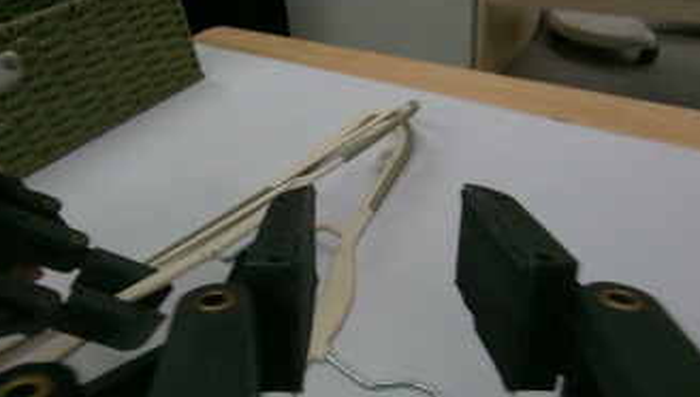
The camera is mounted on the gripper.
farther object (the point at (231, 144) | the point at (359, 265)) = the point at (231, 144)
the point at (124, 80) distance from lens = 456mm
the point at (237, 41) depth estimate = 645mm
